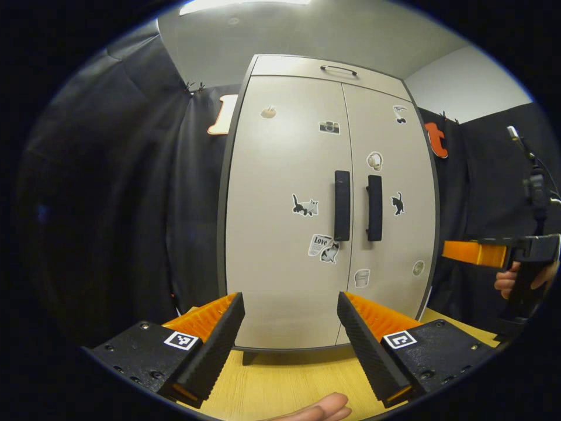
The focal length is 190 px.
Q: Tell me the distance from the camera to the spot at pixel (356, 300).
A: About 0.119 metres
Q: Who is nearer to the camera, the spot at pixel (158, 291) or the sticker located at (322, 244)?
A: The sticker located at (322, 244)
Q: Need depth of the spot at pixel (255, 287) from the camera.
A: About 0.333 metres
